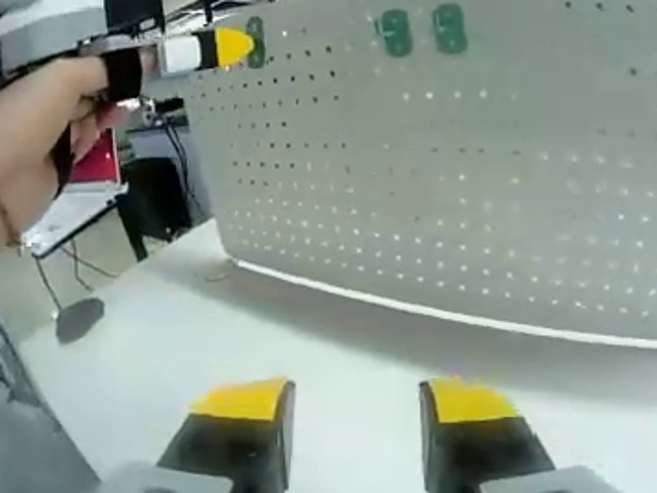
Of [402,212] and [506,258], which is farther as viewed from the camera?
[402,212]

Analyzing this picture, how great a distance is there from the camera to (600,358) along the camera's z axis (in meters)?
0.327

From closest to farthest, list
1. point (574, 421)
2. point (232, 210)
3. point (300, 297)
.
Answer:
point (574, 421)
point (300, 297)
point (232, 210)

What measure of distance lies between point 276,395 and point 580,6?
1.056ft

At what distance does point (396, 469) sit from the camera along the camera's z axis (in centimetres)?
29.0

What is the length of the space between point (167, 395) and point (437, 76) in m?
0.438

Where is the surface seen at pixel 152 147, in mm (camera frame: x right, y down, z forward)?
(-1385, -735, 2772)

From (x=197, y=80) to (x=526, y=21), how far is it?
1.389 ft

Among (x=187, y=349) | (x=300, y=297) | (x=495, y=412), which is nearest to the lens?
(x=495, y=412)

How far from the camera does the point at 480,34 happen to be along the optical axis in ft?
0.890

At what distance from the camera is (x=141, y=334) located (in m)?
0.508

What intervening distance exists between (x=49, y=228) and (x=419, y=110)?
74.6 cm

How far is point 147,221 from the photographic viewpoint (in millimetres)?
2778

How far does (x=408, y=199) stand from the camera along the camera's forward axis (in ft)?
1.299

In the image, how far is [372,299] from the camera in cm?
50.5

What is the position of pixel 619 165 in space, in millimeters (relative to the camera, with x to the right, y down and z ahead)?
(243, -60, 257)

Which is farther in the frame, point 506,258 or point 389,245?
point 389,245

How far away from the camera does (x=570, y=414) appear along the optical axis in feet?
0.940

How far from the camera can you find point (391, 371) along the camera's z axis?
0.393 meters

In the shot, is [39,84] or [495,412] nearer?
[495,412]

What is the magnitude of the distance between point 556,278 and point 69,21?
0.438 m

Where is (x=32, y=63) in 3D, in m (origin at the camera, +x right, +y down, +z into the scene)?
(-0.158, -0.088, 0.145)

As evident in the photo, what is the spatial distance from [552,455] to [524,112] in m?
0.295
